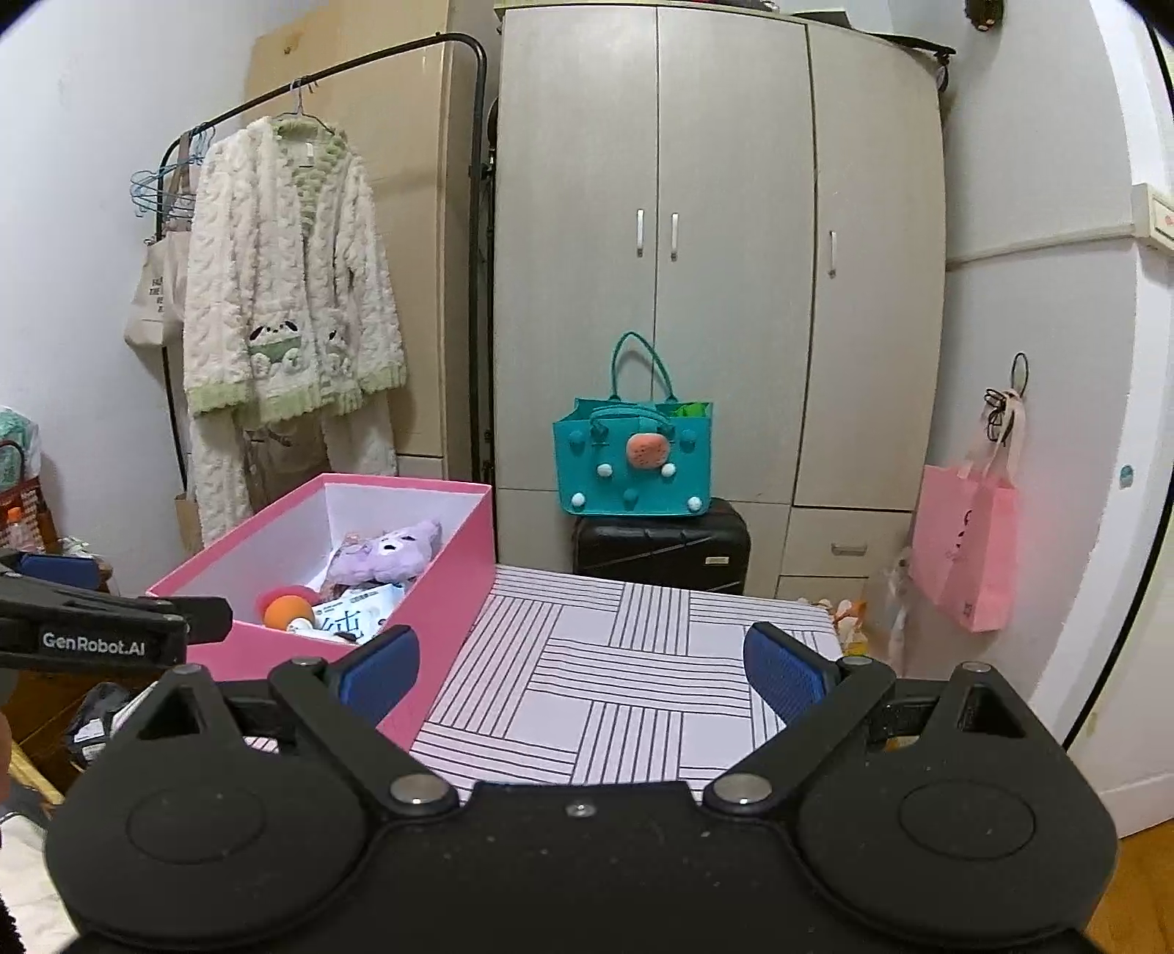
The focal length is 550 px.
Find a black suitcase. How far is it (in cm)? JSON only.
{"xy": [661, 547], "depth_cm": 105.6}
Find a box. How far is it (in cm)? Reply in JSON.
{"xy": [441, 580], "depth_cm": 40.7}
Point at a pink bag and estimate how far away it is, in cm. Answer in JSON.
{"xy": [969, 544], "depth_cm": 82.6}
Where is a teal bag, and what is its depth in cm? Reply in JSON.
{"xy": [632, 456], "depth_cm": 100.5}
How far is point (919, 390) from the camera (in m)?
1.103
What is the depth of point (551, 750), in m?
0.361
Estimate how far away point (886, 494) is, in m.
1.204
